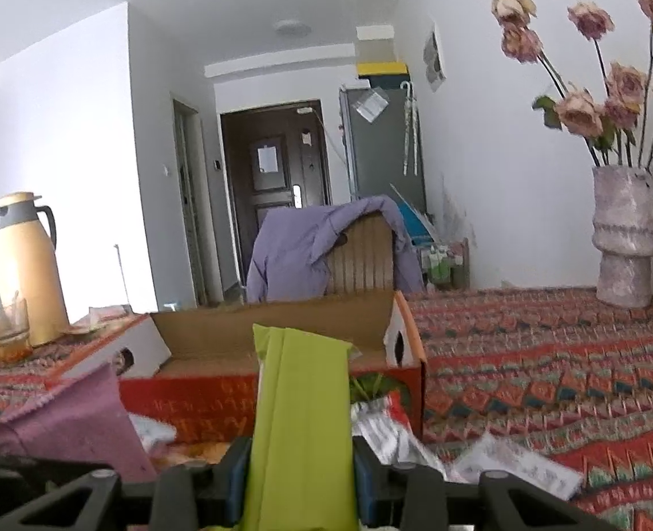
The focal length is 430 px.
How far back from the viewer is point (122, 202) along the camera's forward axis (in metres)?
2.741

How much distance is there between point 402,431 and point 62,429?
17.2 cm

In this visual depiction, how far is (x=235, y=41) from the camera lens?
3845mm

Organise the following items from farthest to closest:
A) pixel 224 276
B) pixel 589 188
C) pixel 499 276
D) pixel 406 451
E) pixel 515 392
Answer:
1. pixel 224 276
2. pixel 499 276
3. pixel 589 188
4. pixel 515 392
5. pixel 406 451

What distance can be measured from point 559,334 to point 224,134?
482.9 cm

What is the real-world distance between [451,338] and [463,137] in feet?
5.589

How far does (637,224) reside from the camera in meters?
0.563

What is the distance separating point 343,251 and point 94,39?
2.750 metres

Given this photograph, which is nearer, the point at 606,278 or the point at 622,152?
the point at 622,152

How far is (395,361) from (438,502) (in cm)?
35.6

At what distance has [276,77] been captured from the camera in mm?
4595

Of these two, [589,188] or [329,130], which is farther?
[329,130]

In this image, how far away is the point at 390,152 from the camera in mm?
3127

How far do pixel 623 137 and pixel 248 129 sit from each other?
4652mm

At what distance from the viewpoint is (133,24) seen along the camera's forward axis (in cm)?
264.4

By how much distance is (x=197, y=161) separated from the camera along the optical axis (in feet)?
13.563

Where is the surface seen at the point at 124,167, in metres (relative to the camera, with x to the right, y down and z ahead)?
(-1.386, -0.739, 2.707)

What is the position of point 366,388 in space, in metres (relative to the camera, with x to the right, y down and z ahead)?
(0.028, 0.084, 0.286)

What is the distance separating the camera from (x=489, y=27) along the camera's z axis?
1354mm

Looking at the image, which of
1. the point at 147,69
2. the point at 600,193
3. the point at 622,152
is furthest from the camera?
the point at 147,69

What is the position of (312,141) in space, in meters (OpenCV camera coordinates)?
(-0.143, -1.439, 4.794)

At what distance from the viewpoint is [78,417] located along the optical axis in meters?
0.144

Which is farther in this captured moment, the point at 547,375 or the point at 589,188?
the point at 589,188
